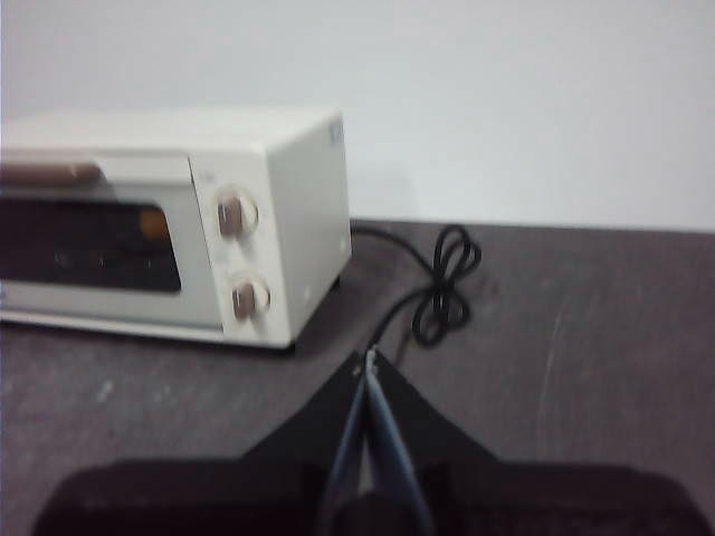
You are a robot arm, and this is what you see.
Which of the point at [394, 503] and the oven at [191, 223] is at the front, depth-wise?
Should be the point at [394, 503].

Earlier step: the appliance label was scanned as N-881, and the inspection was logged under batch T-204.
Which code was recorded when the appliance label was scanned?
The appliance label was scanned as N-881.

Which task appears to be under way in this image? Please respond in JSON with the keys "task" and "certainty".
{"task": "possibly approaching or operating a countertop appliance", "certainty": "low"}

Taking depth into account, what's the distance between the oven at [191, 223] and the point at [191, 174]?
The distance is about 42mm.

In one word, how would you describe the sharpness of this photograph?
Blurry

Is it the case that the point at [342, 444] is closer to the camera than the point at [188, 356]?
yes

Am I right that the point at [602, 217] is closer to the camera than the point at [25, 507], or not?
no

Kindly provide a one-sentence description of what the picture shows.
A white toaster oven with two knobs stands on a dark surface against a pale wall, with a bundled black cord beside it and a dark gripper in the foreground.

